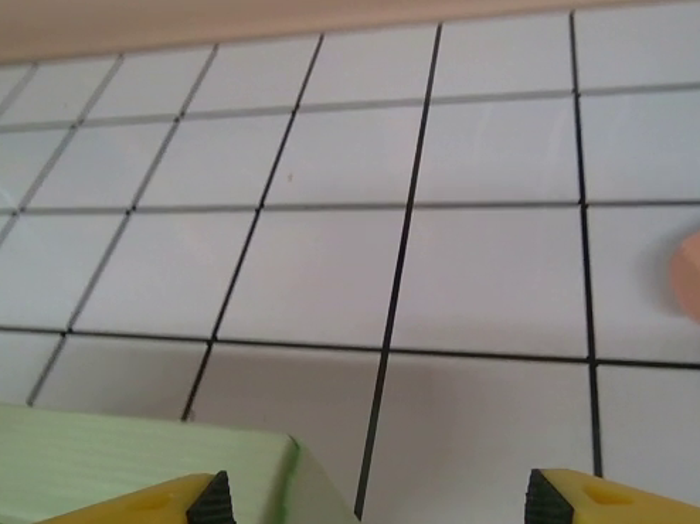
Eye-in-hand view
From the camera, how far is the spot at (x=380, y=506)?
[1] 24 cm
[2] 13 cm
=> 1
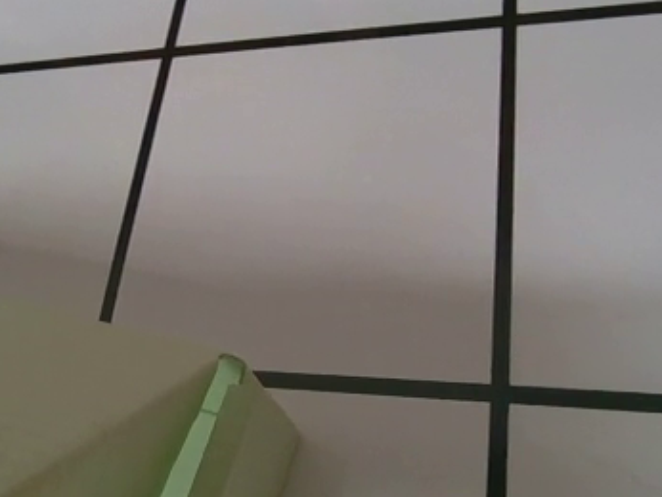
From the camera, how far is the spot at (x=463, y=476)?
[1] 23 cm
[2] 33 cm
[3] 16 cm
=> 3
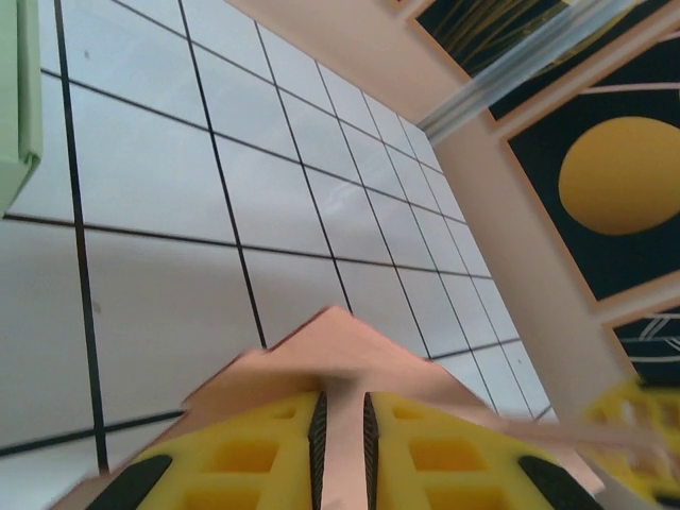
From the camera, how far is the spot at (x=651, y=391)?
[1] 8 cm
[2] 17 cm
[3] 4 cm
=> 2
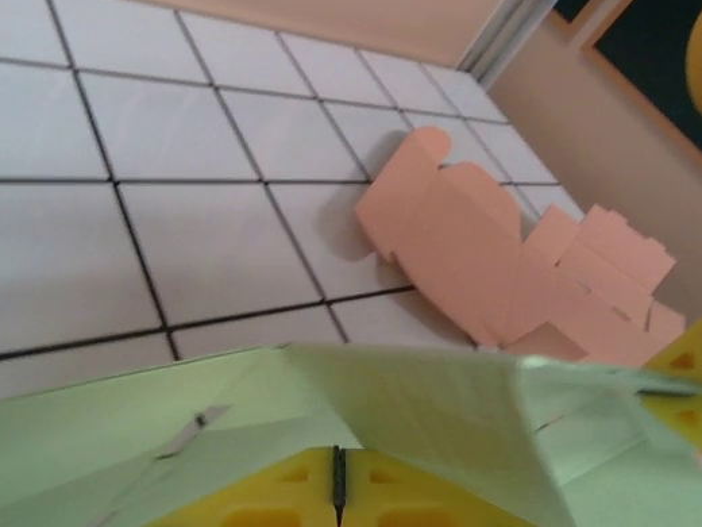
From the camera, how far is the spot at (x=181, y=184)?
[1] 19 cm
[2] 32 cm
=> 2
